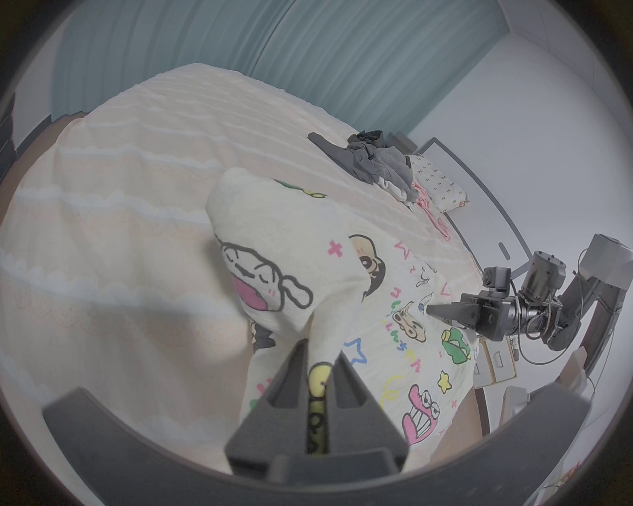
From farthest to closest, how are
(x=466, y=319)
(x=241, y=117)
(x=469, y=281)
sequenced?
1. (x=469, y=281)
2. (x=241, y=117)
3. (x=466, y=319)

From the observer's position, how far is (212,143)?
0.187m

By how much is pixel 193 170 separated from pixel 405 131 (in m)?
2.243

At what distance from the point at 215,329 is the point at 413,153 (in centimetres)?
212.2

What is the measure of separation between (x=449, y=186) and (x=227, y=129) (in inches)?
63.27

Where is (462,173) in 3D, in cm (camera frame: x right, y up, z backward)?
(130.2, 71.4, -114.0)

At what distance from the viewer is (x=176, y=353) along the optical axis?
73mm

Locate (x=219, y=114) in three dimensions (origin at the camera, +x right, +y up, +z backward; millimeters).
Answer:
(-184, 264, -241)

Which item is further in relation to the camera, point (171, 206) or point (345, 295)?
point (171, 206)

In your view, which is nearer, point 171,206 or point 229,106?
point 171,206

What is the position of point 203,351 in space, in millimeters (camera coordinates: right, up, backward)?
(-68, -60, -83)

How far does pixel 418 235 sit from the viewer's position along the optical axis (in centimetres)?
43.7

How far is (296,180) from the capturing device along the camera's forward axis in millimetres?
241

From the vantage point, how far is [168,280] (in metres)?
0.092

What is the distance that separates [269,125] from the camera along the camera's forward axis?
0.317 metres

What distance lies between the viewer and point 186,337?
0.081 meters

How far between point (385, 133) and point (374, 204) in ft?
6.092

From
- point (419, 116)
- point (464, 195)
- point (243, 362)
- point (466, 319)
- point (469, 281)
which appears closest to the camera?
point (243, 362)

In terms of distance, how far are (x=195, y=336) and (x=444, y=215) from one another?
1.761 metres

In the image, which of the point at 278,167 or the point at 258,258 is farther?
the point at 278,167

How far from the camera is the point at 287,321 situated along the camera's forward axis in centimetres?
7.7

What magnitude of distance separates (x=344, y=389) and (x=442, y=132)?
216.2cm

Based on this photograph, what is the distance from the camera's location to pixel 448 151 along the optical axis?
1.221 meters
